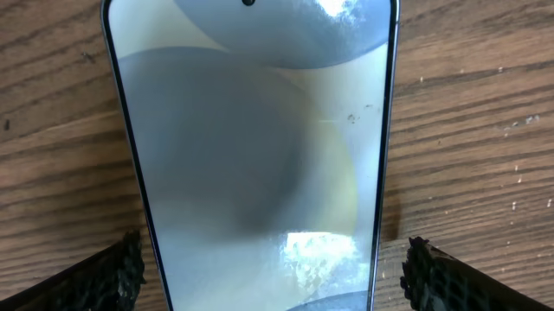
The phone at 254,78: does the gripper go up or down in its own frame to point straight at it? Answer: up
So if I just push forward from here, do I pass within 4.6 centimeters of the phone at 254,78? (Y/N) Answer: N
